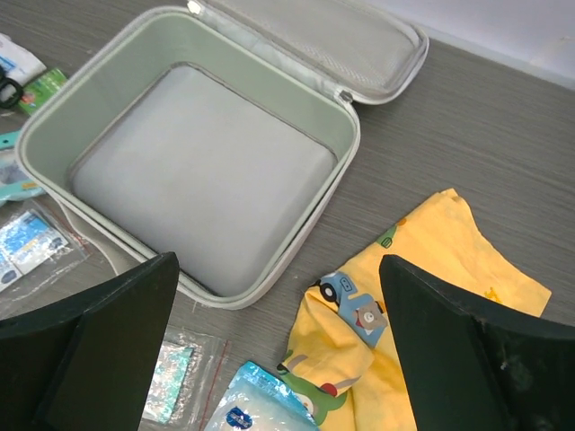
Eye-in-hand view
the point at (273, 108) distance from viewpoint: 15.6 inches
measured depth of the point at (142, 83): 15.7 inches
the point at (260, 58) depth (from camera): 13.6 inches
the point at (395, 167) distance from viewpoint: 16.2 inches
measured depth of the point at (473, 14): 18.1 inches
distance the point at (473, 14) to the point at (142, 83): 16.9 inches
